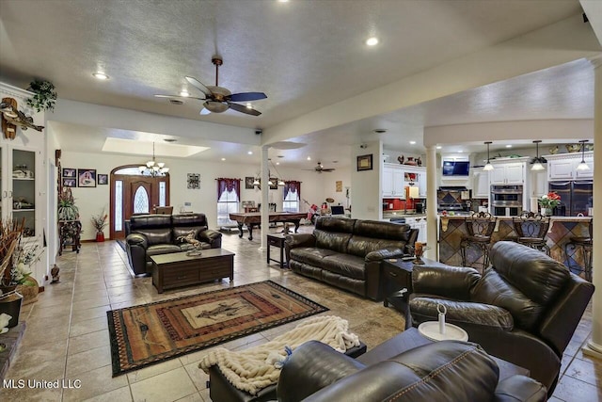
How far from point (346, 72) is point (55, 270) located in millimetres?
5274

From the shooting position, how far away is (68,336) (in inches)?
115

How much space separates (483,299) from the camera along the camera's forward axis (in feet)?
7.64

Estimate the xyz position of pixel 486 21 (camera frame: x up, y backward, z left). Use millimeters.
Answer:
(1642, -2699, -1698)

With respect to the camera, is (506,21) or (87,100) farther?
(87,100)

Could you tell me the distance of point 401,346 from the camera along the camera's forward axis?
1719 mm

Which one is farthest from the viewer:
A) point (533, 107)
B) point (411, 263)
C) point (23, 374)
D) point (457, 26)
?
point (533, 107)

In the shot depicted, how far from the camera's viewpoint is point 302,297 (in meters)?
3.98

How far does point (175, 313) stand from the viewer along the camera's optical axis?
11.2 feet

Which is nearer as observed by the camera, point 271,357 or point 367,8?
point 271,357

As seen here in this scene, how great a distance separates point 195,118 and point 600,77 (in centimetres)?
598

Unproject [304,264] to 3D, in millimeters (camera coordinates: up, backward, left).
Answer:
(-1034, -4844, -54)

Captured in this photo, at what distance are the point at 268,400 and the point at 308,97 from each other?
4.30 meters

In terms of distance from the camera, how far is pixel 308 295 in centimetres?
407

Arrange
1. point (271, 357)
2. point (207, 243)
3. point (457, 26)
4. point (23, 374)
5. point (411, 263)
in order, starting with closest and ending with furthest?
1. point (271, 357)
2. point (23, 374)
3. point (457, 26)
4. point (411, 263)
5. point (207, 243)

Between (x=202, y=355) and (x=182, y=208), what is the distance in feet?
27.8

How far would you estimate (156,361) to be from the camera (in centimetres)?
248

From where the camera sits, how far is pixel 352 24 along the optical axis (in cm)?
274

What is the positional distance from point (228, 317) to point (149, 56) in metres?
3.11

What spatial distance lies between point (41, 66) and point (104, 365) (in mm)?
3627

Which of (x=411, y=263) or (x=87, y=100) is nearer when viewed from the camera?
(x=411, y=263)

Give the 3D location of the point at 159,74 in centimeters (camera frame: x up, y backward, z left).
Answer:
(165, -386, 185)

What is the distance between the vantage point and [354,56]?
338 centimetres
